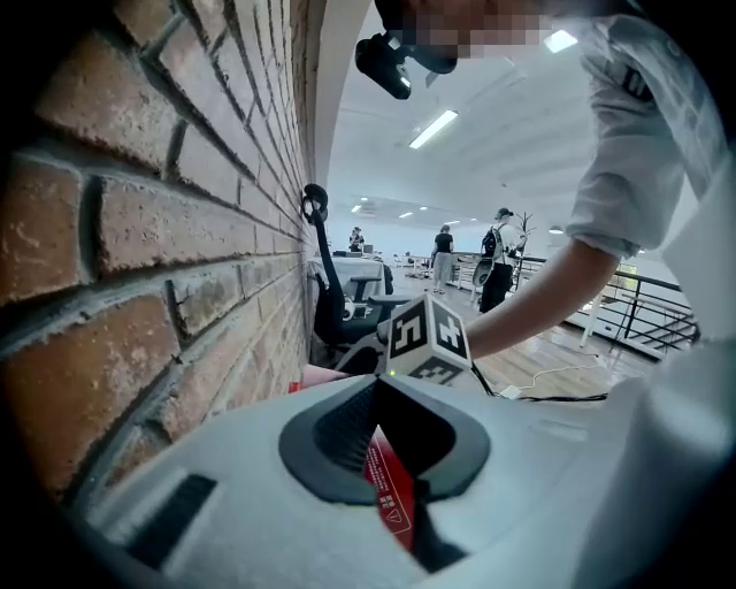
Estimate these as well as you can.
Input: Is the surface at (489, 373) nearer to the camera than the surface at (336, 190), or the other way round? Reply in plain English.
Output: From the camera's viewpoint, the closer of the surface at (336, 190) and the surface at (489, 373) is the surface at (489, 373).
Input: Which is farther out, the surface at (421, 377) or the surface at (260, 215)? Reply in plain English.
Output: Given the surface at (421, 377) and the surface at (260, 215), the farther one from the lens is the surface at (260, 215).
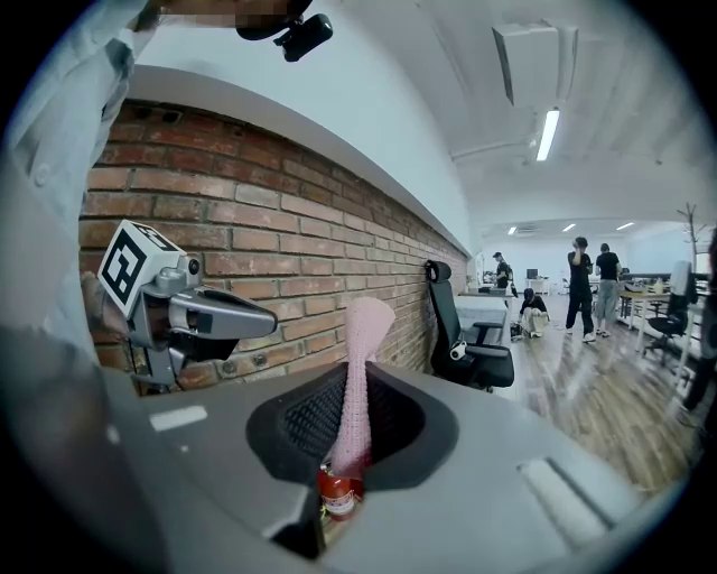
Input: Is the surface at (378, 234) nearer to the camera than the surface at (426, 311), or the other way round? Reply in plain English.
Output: From the camera's viewpoint, the closer of the surface at (426, 311) and the surface at (378, 234) is the surface at (378, 234).
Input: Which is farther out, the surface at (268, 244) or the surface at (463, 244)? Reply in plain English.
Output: Given the surface at (268, 244) and the surface at (463, 244), the farther one from the lens is the surface at (463, 244).
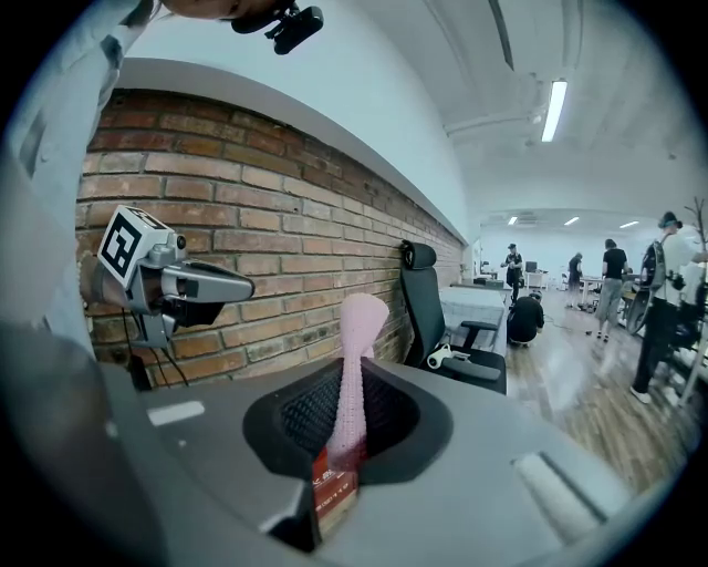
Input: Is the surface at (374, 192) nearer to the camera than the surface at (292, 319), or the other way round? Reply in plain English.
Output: From the camera's viewpoint, the closer of the surface at (292, 319) and the surface at (374, 192) is the surface at (292, 319).
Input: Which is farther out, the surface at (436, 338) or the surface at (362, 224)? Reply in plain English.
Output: Given the surface at (436, 338) and the surface at (362, 224), the farther one from the lens is the surface at (436, 338).
